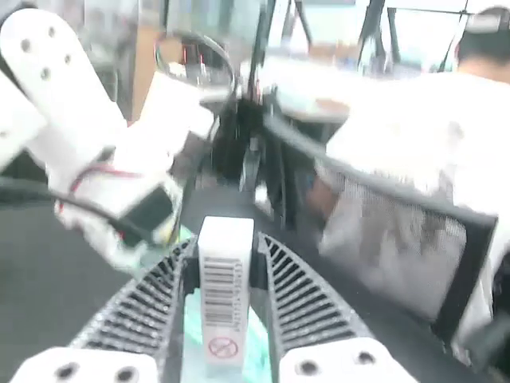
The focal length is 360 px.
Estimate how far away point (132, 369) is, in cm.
7.1
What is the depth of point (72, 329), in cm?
39.6
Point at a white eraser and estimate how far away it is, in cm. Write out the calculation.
Pixel: (225, 288)
Endpoints: (201, 297), (249, 300)
Size in pixels = √((249 - 201)² + (300 - 297)²) = 48 px
Real size ≈ 1.7 cm
Depth = focal length × real size / size in pixels = 360 × 1.7 / 48 = 12.8 cm
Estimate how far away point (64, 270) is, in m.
0.48
